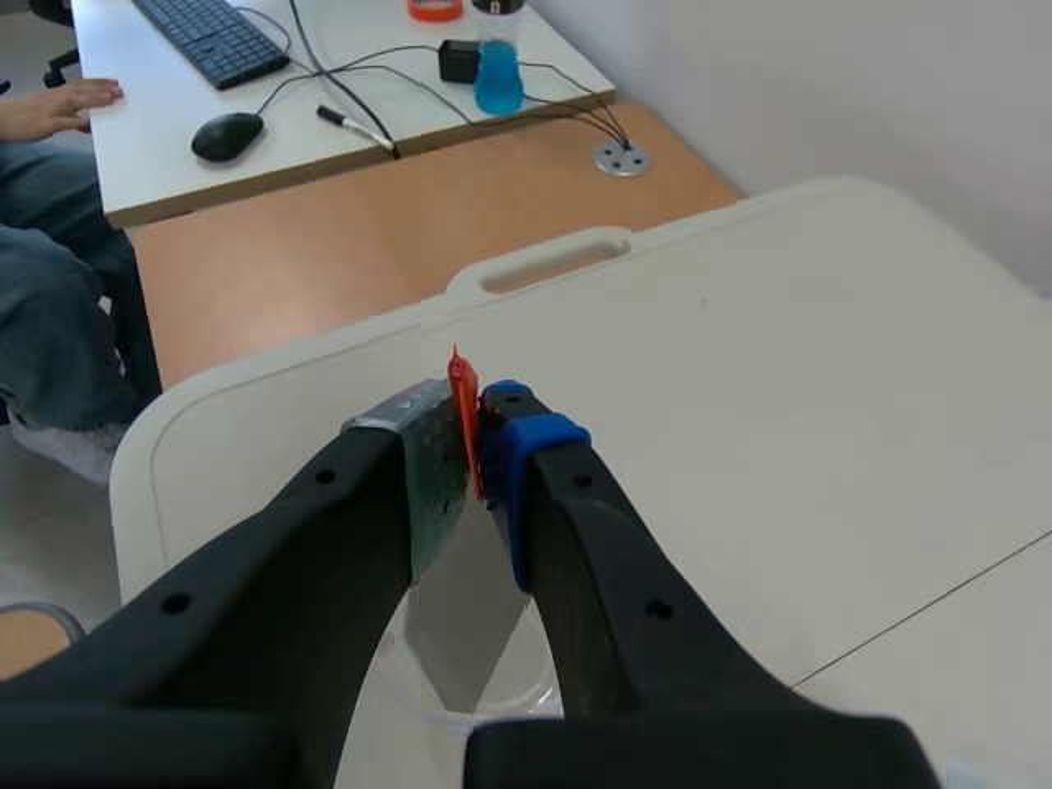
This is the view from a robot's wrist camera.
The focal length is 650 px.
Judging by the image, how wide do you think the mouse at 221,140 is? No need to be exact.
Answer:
around 5 cm
